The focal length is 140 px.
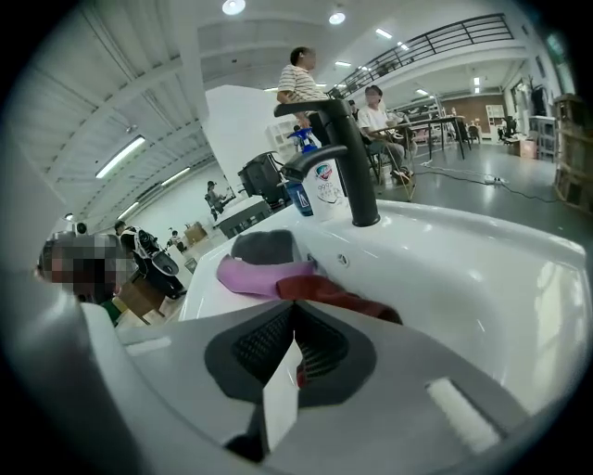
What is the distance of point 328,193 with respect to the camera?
23.8cm

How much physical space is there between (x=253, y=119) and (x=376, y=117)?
122.06 inches

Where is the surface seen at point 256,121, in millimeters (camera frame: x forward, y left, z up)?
(3040, 1052, 2852)

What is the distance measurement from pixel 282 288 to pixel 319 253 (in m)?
0.096

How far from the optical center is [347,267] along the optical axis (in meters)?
0.204

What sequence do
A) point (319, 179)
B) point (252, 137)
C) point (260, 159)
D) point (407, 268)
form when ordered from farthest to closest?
1. point (252, 137)
2. point (260, 159)
3. point (319, 179)
4. point (407, 268)

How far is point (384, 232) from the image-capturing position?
0.550 feet

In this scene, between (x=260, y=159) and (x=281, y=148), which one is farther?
(x=281, y=148)

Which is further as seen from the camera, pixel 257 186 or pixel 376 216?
pixel 257 186

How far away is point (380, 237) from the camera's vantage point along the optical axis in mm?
164

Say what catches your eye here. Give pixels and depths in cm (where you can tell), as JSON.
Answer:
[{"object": "red towel", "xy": [334, 294]}, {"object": "pink towel", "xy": [263, 276], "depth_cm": 26.3}]

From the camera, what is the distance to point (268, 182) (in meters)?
2.547

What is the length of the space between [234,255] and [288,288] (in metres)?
0.158

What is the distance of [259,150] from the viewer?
319.7 centimetres

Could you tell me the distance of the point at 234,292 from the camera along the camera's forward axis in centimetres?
25.0

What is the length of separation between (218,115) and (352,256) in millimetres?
4143

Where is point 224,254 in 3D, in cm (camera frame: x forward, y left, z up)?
(33.6, 18.5, -6.2)

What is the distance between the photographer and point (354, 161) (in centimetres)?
15.7
